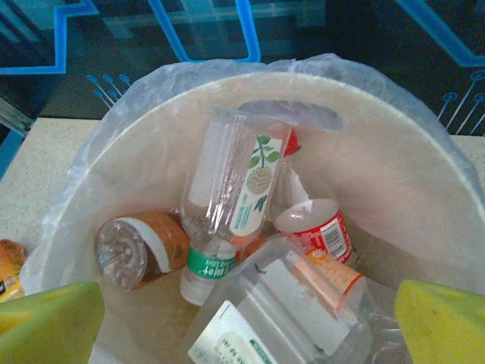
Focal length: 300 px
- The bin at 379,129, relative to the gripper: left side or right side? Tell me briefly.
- The bin at 379,129? right.
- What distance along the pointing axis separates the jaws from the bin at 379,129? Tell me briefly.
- Around 12.5 centimeters forward.
